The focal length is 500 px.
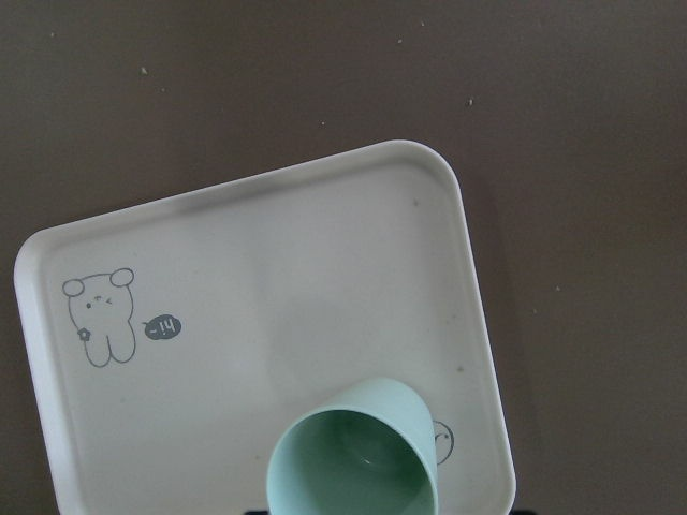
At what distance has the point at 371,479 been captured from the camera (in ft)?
0.917

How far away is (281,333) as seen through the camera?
306 mm

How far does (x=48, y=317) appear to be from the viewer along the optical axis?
35.2cm

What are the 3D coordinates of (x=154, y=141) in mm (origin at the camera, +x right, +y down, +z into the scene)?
(-125, -75, 325)

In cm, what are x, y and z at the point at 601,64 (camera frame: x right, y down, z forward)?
(13.2, -9.8, 25.4)

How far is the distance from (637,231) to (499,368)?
10.0 centimetres

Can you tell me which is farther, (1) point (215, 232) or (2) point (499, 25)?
(1) point (215, 232)

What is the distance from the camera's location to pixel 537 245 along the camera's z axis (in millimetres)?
266

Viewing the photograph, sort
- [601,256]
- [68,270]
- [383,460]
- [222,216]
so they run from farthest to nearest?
[68,270] > [222,216] > [383,460] > [601,256]

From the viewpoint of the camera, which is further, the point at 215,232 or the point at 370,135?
the point at 215,232

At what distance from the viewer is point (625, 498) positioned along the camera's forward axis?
260 millimetres

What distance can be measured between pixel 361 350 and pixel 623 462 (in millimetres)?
150

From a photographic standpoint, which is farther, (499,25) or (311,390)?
(311,390)

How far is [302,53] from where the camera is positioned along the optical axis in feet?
0.970

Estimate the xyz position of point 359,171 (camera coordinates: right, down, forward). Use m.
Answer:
(0.008, -0.049, 0.288)

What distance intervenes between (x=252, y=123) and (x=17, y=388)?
0.264m

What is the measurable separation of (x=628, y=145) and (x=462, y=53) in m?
0.099

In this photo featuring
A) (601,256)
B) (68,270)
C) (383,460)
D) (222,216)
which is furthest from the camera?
(68,270)

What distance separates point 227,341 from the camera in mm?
316

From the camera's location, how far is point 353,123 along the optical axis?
0.950 ft

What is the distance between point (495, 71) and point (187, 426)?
28.7 cm

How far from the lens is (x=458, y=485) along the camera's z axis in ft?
0.920

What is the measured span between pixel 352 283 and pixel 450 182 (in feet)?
0.264
